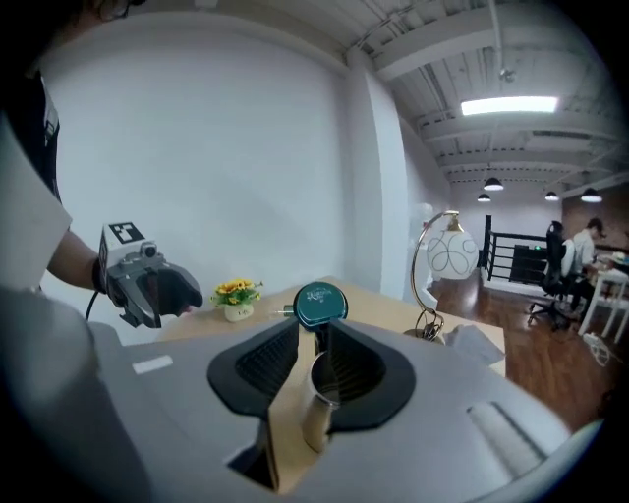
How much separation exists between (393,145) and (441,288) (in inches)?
97.16

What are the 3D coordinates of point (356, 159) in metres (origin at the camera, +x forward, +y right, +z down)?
(1.067, 0.325, -0.712)

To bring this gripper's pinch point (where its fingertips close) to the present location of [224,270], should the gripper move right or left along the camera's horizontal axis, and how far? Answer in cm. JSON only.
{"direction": "left", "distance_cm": 45.7}

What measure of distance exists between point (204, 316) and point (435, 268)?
2.992ft

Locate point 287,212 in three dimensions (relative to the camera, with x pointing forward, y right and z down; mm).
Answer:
(850, -167, -208)

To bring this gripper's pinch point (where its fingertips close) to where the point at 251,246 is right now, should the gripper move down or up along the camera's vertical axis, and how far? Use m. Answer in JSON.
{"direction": "up", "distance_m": 0.063}

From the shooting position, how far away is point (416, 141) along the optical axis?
6.942 ft

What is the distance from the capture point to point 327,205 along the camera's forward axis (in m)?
1.017

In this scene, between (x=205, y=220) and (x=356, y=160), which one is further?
(x=356, y=160)

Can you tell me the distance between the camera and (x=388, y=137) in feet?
3.263

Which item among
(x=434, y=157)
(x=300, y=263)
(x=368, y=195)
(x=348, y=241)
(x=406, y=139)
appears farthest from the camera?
(x=434, y=157)

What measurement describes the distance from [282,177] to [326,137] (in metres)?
0.515

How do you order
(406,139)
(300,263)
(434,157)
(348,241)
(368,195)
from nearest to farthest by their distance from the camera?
1. (300,263)
2. (368,195)
3. (348,241)
4. (406,139)
5. (434,157)

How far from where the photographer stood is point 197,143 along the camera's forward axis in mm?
519

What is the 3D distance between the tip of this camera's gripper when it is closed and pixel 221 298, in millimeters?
604

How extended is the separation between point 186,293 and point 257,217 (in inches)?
25.08

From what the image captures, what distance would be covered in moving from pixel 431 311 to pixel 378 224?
792mm

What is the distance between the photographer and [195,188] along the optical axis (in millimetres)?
558

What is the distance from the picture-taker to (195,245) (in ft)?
1.934

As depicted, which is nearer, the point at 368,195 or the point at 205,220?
the point at 205,220

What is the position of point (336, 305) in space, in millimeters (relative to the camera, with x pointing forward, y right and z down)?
(230, 34, 93)

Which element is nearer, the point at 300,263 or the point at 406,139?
the point at 300,263

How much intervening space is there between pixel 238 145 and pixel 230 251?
0.563 m

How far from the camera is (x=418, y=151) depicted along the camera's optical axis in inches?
87.27

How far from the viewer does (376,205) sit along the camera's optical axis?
1.008 meters

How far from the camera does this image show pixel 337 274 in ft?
3.732

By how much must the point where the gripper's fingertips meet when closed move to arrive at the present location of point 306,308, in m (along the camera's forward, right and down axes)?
(0.118, -0.008, 0.044)
